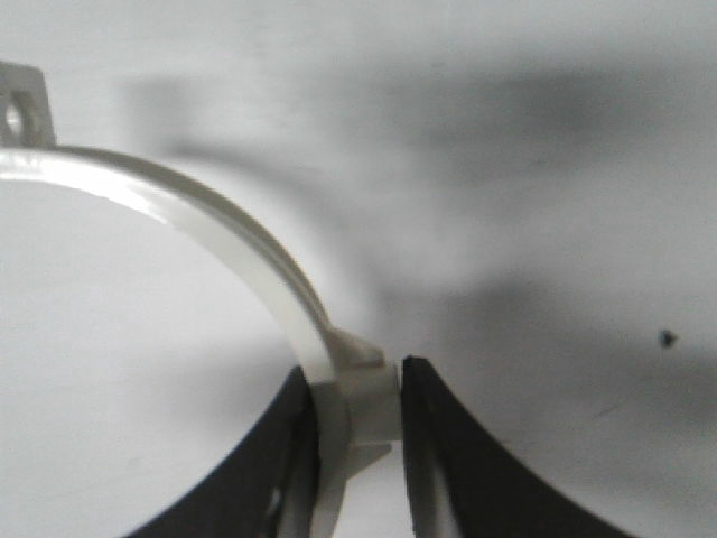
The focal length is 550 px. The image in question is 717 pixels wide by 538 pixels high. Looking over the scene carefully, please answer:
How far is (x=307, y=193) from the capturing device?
0.151 meters

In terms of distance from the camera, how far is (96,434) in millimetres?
166

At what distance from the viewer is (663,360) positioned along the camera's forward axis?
157 mm

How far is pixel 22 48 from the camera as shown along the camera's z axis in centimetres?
14.6

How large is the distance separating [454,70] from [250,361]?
9.8cm

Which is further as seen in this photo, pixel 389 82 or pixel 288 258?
pixel 389 82

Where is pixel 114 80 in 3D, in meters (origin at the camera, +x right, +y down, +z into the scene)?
(-0.063, -0.046, 0.147)

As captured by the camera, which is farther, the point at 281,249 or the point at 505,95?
the point at 505,95

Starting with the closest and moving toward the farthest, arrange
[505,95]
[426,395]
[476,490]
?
[476,490]
[426,395]
[505,95]

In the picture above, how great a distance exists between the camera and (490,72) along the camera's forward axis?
14.2 cm

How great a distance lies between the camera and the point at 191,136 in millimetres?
149

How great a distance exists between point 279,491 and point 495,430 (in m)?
0.107

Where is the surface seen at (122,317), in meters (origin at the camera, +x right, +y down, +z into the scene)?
(-0.066, 0.018, 0.159)

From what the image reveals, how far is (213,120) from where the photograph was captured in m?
0.148

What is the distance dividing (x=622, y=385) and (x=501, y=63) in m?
0.096

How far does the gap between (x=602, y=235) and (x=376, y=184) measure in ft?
0.205

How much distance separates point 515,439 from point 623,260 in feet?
0.197

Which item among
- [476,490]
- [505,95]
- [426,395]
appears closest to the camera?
[476,490]

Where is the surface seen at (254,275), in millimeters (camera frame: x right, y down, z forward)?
(-19, 4, 103)

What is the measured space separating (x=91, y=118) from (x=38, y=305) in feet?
0.182

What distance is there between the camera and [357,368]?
4.26 inches

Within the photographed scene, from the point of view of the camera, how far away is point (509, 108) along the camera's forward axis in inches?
5.66

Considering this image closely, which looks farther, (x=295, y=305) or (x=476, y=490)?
(x=295, y=305)
